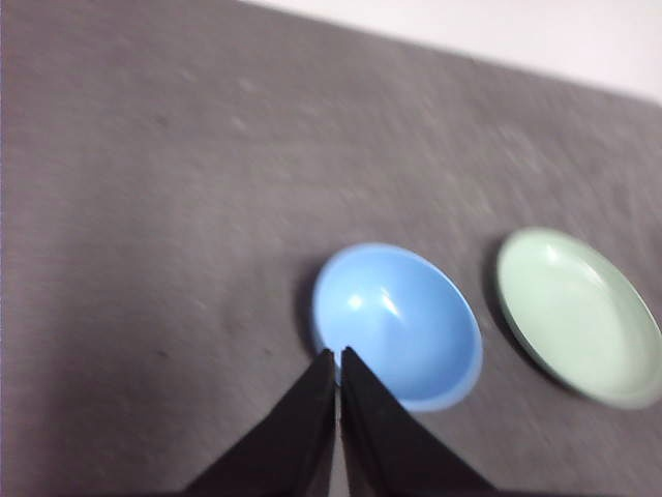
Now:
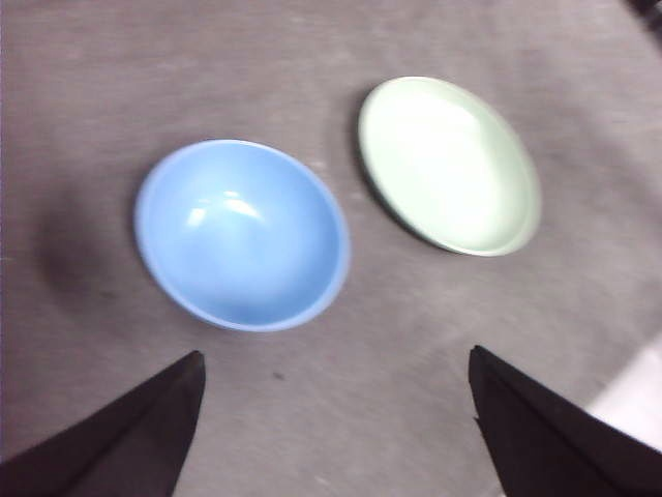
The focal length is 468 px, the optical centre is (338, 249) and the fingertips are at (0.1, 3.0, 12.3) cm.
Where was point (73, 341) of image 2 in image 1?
[234, 382]
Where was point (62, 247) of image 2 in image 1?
[243, 307]
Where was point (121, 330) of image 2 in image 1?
[271, 383]
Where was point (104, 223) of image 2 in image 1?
[279, 296]
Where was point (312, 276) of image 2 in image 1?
[444, 375]
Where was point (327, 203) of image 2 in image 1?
[466, 315]
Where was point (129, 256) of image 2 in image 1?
[291, 328]
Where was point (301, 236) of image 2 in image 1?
[438, 340]
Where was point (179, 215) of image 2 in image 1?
[343, 298]
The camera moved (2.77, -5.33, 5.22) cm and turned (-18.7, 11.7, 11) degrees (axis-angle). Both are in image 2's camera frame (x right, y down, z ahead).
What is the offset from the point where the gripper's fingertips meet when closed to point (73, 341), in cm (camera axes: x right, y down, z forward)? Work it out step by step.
Match in image 1: (234, 382)
Lens distortion: small
With the camera's turn undone = (234, 382) rotated by (18.7, -11.7, -11) degrees = (149, 256)
Parallax in y = 256 - 341 = -85 px
Pixels from centre = 256 - 249 = 7 px
Depth = (focal length × move down - pixels from centre × move ahead) / parallax = (468 × (-5.33) - 7 × 5.22) / (-85) = (-2494.44 - 36.54) / (-85) = -2530.98 / (-85) = 29.8 cm
Right of the camera ≈ -16.7 cm
Down from the camera ≈ 5.8 cm
From the fingertips = (right, down, depth) - fingertips = (-16.7, 5.8, 29.8) - (0.1, 3.0, 12.3) = (-16.8, 2.8, 17.5) cm
Between the fingers? no
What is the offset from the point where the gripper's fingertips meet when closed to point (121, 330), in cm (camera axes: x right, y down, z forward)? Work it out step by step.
Match in image 1: (271, 383)
Lens distortion: small
With the camera's turn undone = (271, 383) rotated by (18.7, -11.7, -11) degrees = (187, 249)
Parallax in y = 249 - 330 = -81 px
Pixels from centre = 249 - 249 = 0 px
Depth = (focal length × move down - pixels from centre × move ahead) / parallax = (468 × (-5.33) - 0 × 5.22) / (-81) = (-2494.44 - 0) / (-81) = -2494.44 / (-81) = 30.8 cm
Right of the camera = (x - centre x) × depth / focal length = (121 - 338) × 30.8 / 468 = -14.3 cm
Down from the camera = (y - centre y) × depth / focal length = (330 - 249) × 30.8 / 468 = 5.3 cm
From the fingertips = (right, down, depth) - fingertips = (-14.3, 5.3, 30.8) - (0.1, 3.0, 12.3) = (-14.4, 2.3, 18.5) cm
Between the fingers? no
